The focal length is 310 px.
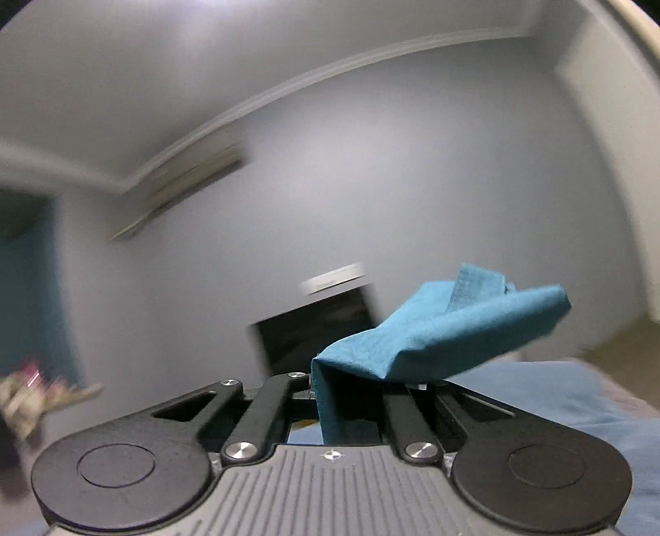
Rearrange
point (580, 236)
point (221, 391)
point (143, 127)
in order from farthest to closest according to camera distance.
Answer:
point (143, 127) > point (580, 236) > point (221, 391)

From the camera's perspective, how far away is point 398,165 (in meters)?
1.907

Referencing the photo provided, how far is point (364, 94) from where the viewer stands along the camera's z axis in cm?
196.9

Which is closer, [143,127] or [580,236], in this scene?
[580,236]

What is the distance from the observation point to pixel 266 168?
2.160 meters

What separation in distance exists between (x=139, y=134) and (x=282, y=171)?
135.9 cm

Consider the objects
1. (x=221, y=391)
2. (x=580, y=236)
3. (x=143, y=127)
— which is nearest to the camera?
(x=221, y=391)

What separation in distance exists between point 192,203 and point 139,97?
1036mm

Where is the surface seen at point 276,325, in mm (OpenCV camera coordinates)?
(-318, 200, 1861)

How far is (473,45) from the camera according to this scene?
1.737 m

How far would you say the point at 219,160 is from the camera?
2.284 meters

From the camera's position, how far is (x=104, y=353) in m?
1.813

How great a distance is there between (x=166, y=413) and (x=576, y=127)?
2730 mm

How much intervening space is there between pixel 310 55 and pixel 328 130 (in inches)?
25.56

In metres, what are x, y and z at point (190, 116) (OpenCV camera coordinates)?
(-1.152, -1.449, 2.103)

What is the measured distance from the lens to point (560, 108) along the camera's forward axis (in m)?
1.586

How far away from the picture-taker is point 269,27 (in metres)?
1.493

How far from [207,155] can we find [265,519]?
9.103 feet

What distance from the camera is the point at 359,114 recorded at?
6.500ft

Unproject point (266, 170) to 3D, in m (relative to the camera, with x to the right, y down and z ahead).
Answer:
(-0.467, -0.896, 2.159)

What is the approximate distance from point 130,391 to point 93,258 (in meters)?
1.122

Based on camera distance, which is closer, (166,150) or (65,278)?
(65,278)
